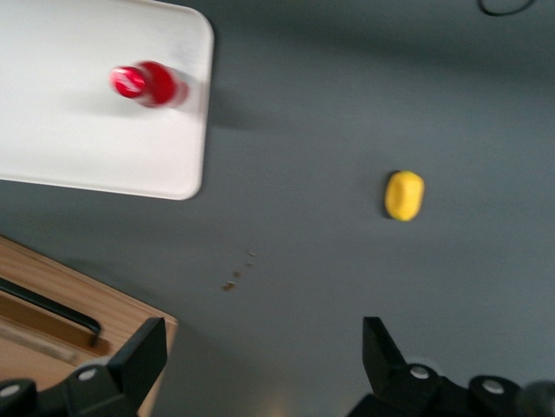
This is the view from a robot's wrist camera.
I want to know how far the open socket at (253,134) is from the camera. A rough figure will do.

Not in the image

